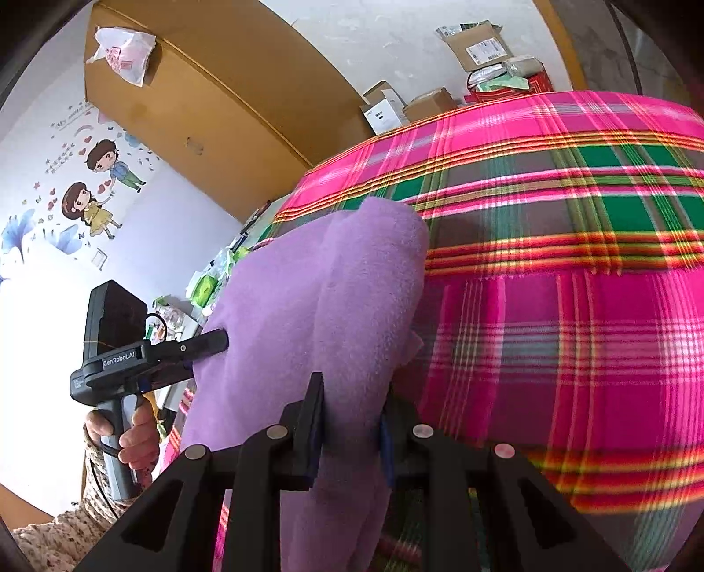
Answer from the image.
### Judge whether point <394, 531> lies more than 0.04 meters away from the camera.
yes

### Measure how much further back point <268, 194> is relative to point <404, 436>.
about 1.042 meters

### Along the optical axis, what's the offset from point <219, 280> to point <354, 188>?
about -0.659 meters

